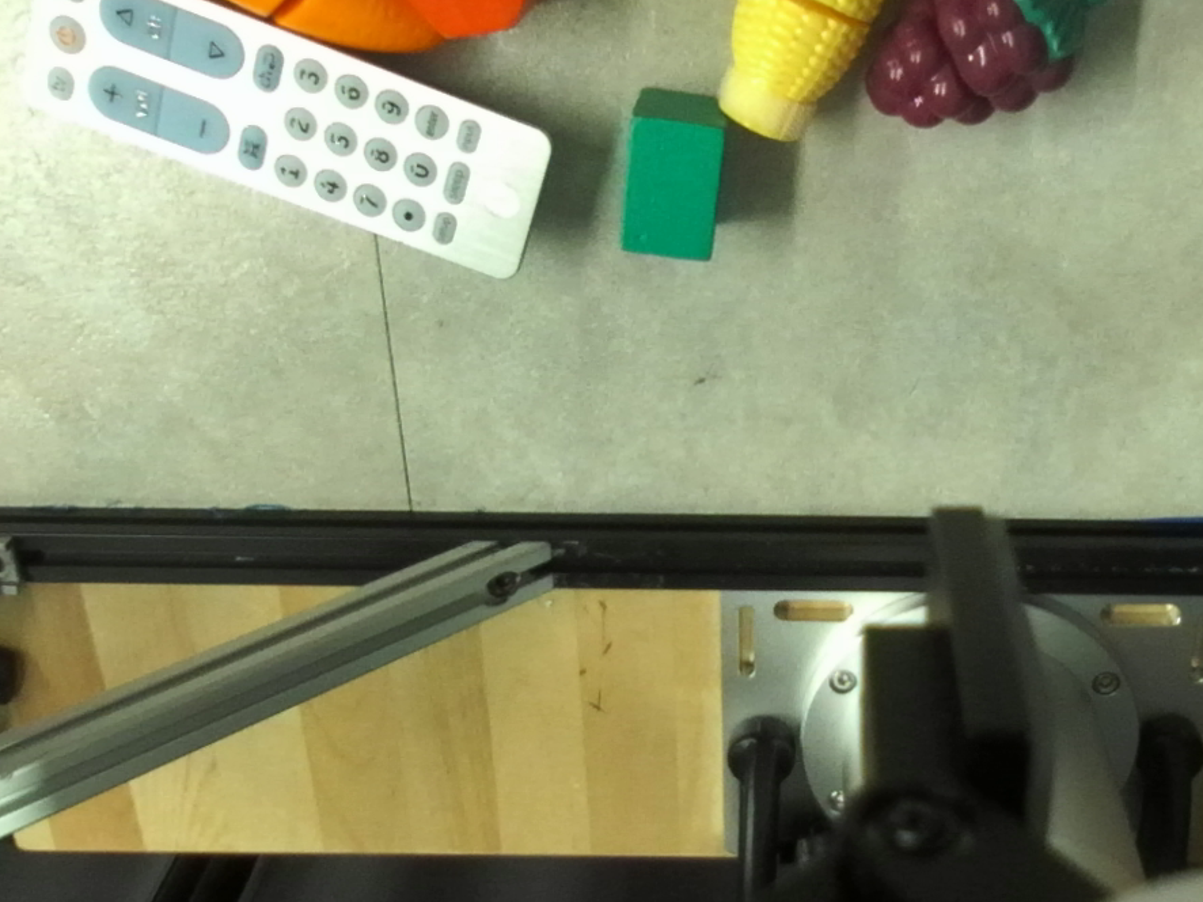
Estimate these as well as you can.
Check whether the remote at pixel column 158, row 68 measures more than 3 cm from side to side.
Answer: yep
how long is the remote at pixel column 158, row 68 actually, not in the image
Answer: 14.9 cm, roughly.
